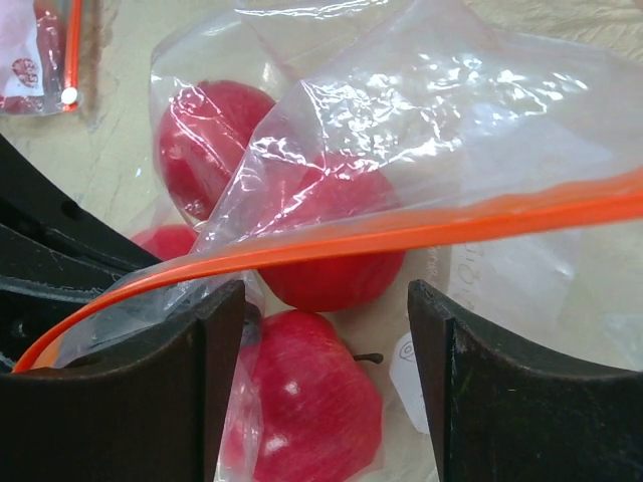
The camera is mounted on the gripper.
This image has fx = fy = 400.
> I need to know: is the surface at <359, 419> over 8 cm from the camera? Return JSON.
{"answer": true}
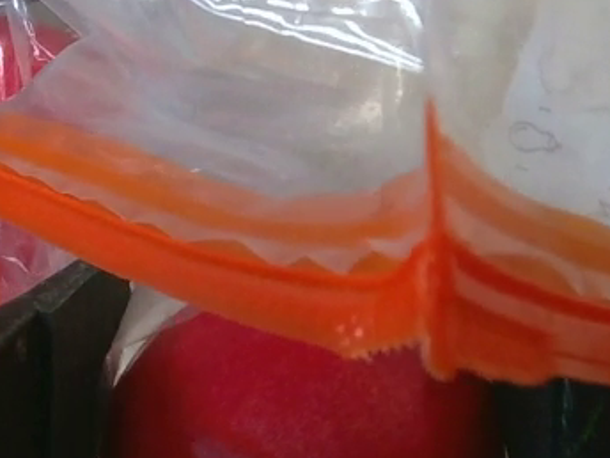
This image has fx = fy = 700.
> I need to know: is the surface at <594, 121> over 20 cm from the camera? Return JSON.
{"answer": false}
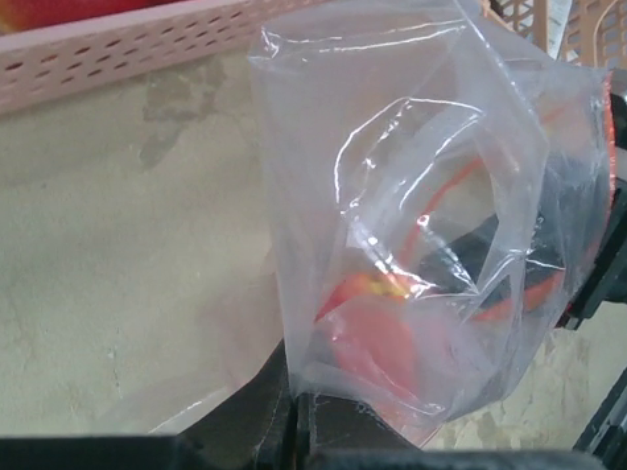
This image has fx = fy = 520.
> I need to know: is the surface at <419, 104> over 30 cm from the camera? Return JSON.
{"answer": false}
